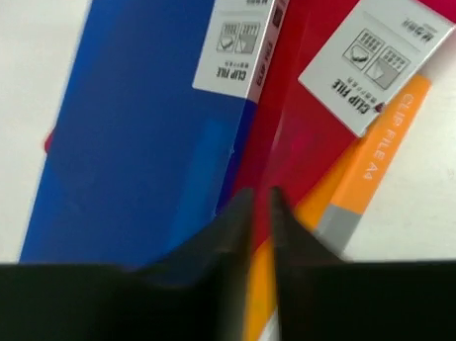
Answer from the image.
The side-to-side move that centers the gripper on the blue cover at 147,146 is 8.7 cm to the left.
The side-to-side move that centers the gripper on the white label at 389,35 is 6.4 cm to the right.
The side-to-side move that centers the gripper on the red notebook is 1.8 cm to the right.
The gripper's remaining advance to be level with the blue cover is 9.9 cm.
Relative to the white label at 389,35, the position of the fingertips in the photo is lower.
